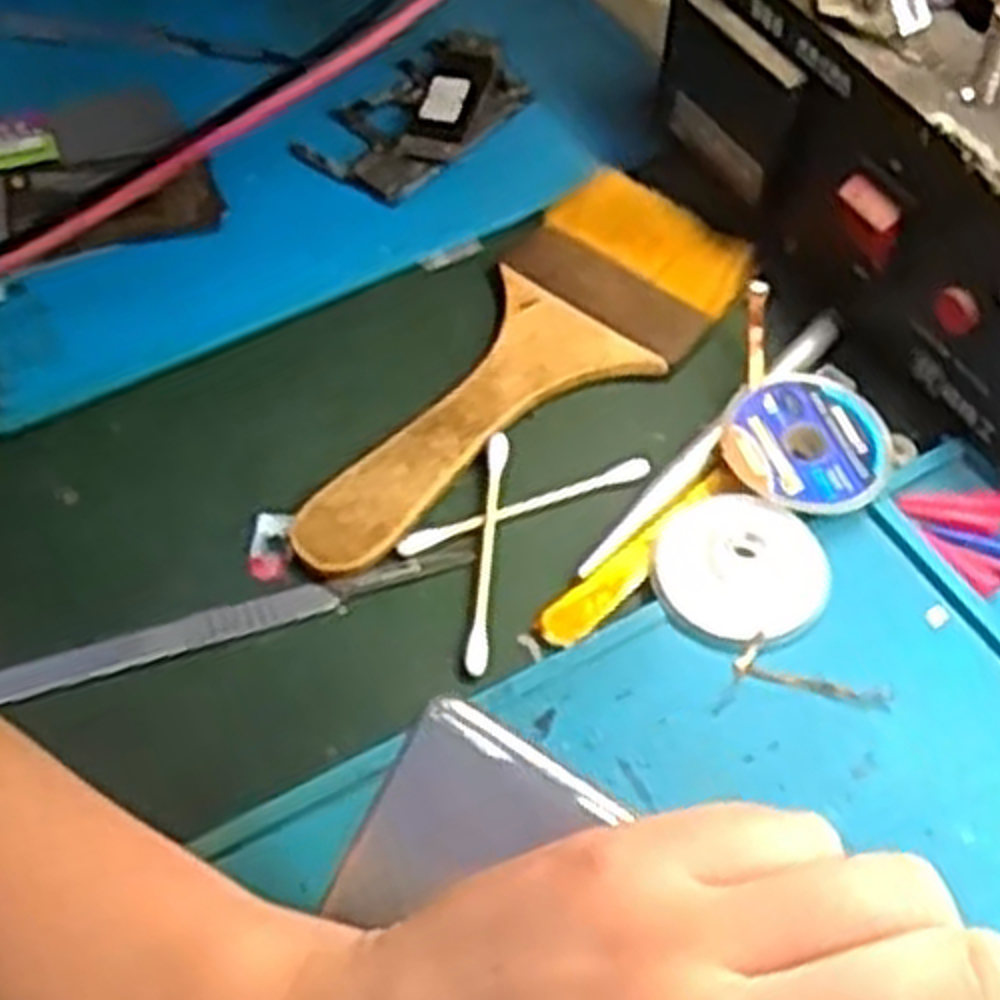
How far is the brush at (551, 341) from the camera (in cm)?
39.6
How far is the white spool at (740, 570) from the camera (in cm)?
35.7
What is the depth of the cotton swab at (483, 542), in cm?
36.1
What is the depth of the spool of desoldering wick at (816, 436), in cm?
38.1
